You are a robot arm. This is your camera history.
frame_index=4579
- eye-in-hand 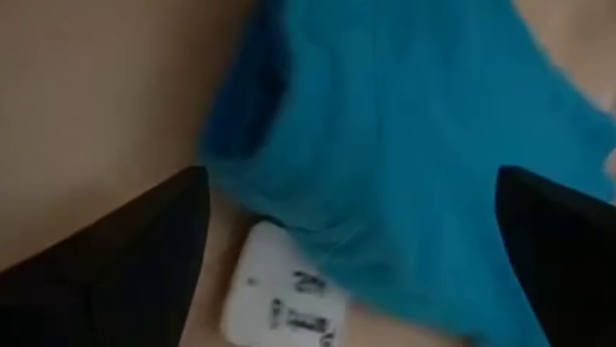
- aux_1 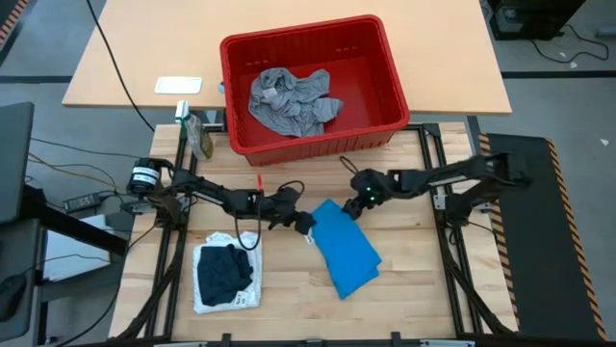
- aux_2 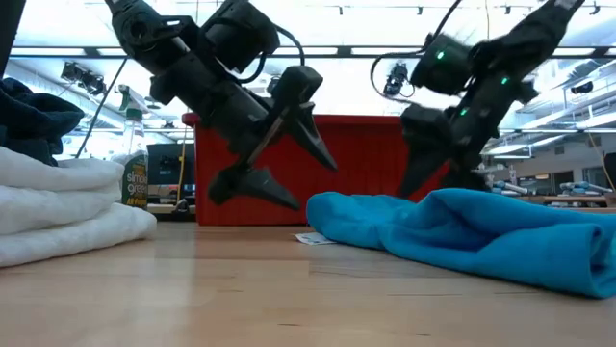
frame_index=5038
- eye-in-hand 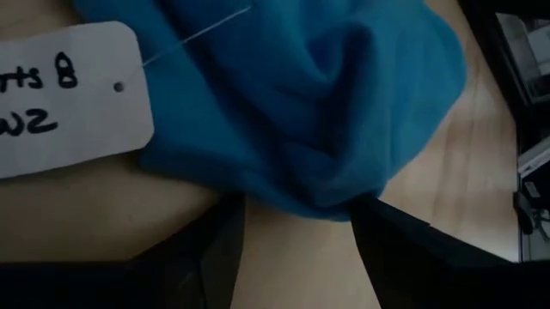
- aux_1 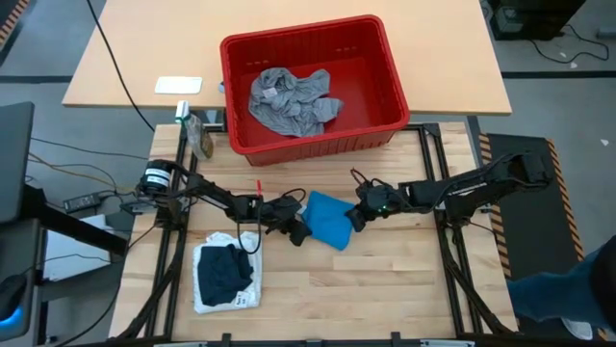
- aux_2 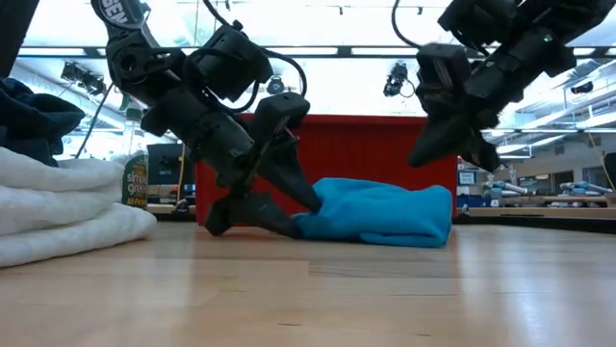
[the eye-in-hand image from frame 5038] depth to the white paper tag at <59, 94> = 0.075 m.
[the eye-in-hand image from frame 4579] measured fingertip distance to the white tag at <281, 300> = 0.066 m.
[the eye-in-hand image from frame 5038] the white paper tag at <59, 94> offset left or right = 0.069 m left.
